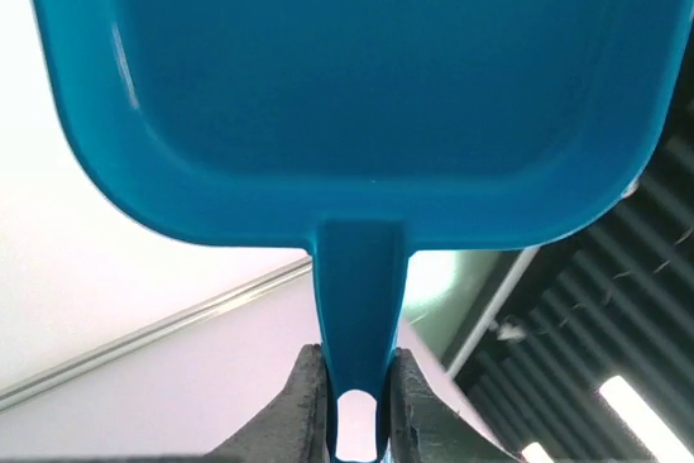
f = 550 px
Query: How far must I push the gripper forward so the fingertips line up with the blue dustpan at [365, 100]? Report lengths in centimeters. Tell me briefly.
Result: The approach-axis offset between the TCP and the blue dustpan at [365, 100] is 2.8 cm.
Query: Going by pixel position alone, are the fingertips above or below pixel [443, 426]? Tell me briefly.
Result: In the photo, the fingertips are above pixel [443, 426].
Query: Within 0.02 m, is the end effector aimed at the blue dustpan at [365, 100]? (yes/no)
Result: no
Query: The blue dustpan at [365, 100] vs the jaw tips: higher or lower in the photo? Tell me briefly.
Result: The blue dustpan at [365, 100] is higher in the photo.
